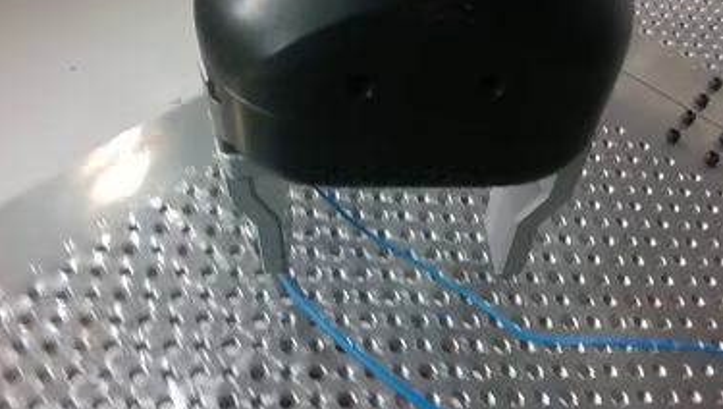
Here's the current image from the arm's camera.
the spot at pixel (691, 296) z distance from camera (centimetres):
34.9
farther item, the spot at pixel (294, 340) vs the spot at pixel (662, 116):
spot at pixel (662, 116)
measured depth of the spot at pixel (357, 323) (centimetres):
30.8
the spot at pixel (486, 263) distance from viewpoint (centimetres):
34.4
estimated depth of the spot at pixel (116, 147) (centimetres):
36.1
